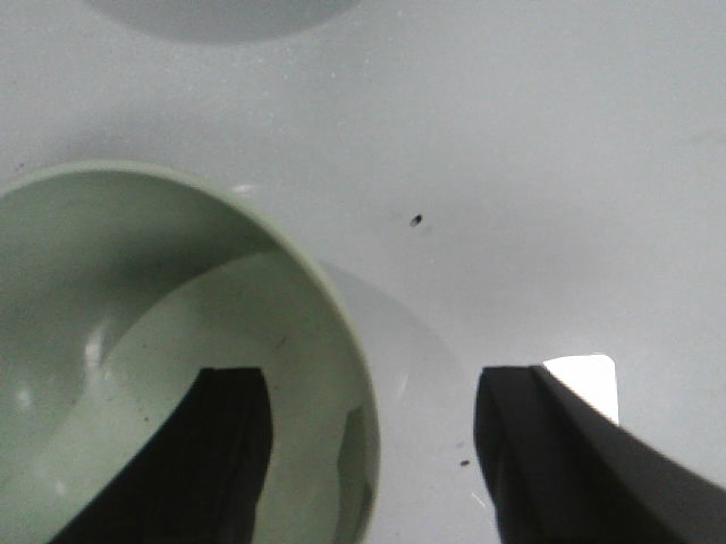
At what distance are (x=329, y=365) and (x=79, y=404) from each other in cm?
9.0

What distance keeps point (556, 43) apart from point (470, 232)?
0.212 ft

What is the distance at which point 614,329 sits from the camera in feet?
0.59

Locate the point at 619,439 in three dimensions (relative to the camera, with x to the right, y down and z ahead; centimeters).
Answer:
(3.8, 2.6, 8.2)

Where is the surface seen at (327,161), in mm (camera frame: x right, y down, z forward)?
(-11, -33, 186)

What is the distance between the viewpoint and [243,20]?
188 millimetres

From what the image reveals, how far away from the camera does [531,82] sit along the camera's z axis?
17.8cm

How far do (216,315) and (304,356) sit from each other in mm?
34

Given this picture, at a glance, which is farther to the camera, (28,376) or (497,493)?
(28,376)

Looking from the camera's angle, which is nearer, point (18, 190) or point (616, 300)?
point (18, 190)

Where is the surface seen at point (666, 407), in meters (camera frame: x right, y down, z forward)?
(0.097, 0.047, 0.178)

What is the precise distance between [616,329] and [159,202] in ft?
0.47

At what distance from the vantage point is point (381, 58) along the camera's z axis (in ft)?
0.60

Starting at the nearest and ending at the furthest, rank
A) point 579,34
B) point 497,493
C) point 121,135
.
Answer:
point 497,493, point 579,34, point 121,135

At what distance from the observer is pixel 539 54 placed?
0.581 ft

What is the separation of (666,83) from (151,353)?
189 millimetres

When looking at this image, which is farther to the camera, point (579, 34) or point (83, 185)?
point (579, 34)

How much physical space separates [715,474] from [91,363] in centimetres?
20.9

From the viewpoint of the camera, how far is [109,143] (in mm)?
197

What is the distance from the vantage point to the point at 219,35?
7.46 inches

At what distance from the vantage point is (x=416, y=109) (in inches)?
7.19

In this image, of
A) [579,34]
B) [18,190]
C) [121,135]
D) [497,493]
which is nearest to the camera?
[497,493]

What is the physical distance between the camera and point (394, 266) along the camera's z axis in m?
0.19
